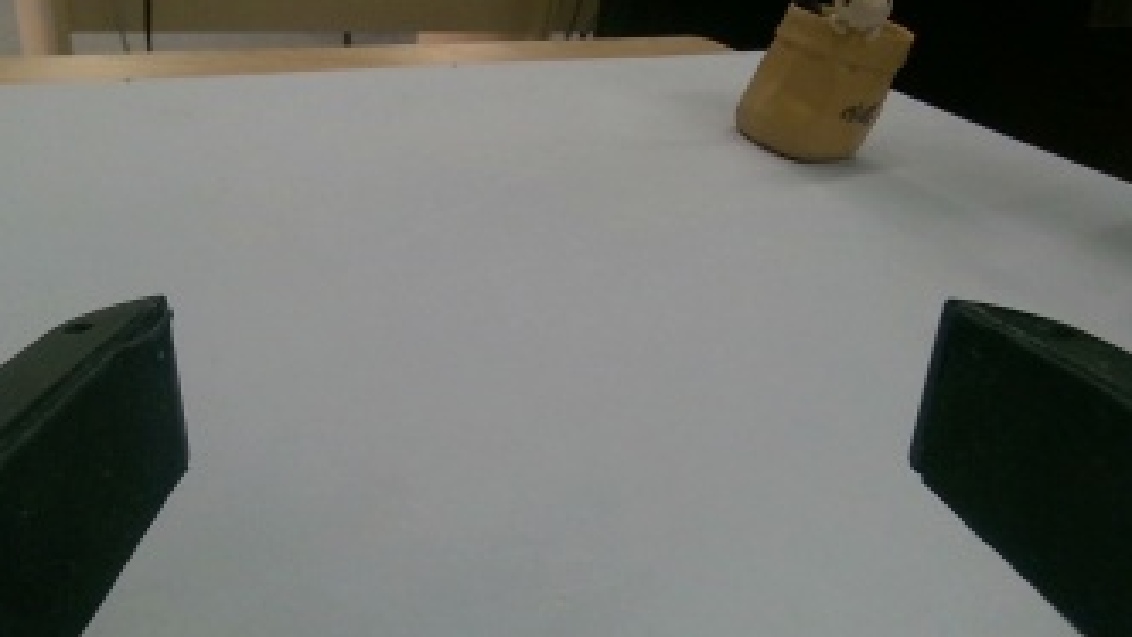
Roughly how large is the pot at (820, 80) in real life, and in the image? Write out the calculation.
Actual size: about 7.9 cm
Opposite edges: (764, 52), (883, 111)
Size in the image = sqrt((883 - 764)^2 + (111 - 52)^2) = 133 px
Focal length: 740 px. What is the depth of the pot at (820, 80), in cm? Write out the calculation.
Distance from the camera = focal length * actual size / size in the image = 740 * 7.9 / 133 = 44.0 cm
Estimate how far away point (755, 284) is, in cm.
30.6
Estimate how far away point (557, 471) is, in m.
0.201
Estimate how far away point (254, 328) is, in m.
0.227
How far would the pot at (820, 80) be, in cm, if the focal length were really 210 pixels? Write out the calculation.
Distance from the camera = focal length * actual size / size in the image = 210 * 7.9 / 133 = 12.5 cm
